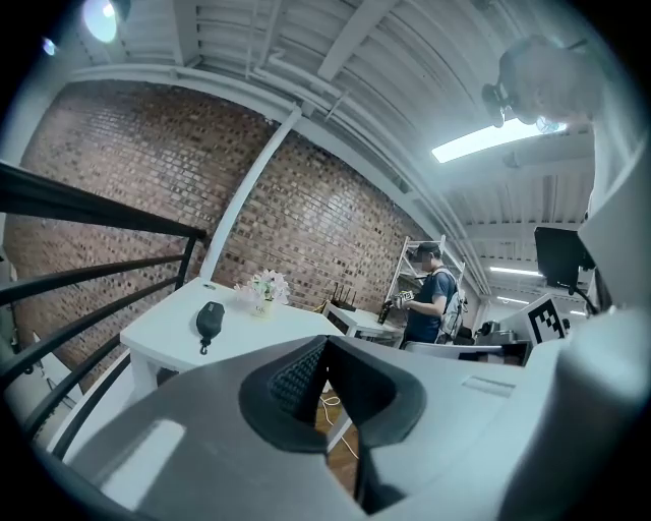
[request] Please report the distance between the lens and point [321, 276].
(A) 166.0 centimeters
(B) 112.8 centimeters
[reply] (A)
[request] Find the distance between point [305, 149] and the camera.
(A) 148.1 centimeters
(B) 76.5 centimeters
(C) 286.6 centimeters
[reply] (A)
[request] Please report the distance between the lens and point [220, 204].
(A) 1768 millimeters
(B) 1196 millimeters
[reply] (B)
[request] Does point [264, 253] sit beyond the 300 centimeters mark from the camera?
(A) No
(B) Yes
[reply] (A)
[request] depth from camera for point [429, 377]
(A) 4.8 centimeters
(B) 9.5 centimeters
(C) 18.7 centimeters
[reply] (A)
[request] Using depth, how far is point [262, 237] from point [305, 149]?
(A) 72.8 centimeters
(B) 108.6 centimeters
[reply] (B)
